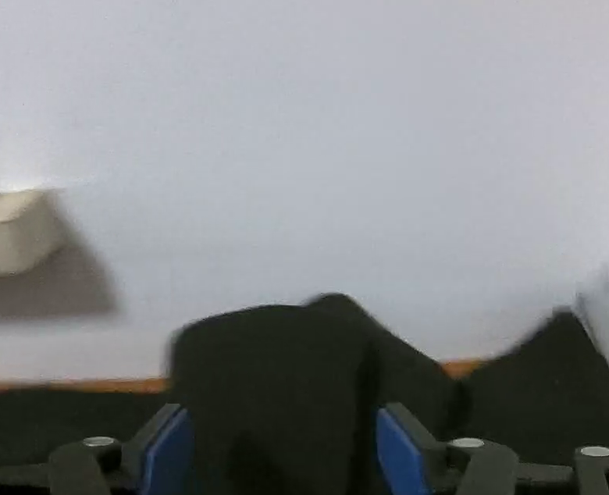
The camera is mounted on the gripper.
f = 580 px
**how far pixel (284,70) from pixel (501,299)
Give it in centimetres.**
14.6 cm

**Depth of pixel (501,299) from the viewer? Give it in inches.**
10.6 in

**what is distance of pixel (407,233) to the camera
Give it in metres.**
0.258 m

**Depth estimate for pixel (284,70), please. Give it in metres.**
0.233 m

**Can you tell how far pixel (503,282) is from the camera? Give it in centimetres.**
26.6 cm

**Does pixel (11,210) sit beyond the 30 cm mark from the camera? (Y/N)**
N

